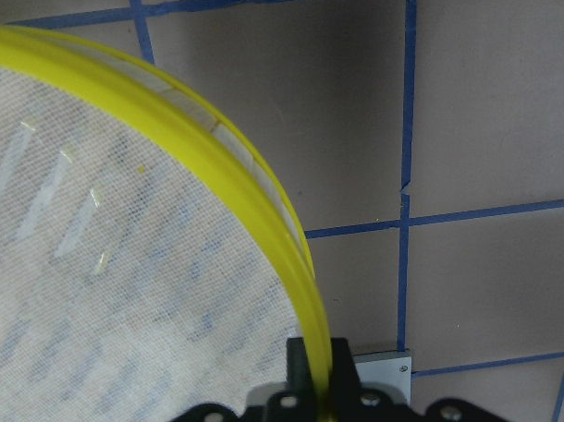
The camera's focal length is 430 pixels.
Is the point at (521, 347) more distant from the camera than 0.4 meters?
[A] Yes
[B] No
[A]
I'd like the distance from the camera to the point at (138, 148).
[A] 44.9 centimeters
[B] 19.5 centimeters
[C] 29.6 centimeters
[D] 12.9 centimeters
[D]
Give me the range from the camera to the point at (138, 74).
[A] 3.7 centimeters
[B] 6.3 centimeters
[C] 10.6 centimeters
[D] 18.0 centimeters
[C]
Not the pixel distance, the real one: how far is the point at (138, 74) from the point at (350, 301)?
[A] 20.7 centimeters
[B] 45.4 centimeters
[B]
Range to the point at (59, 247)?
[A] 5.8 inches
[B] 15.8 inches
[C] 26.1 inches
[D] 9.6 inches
[A]
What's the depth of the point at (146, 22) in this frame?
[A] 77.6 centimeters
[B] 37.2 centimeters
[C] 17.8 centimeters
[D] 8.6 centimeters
[B]
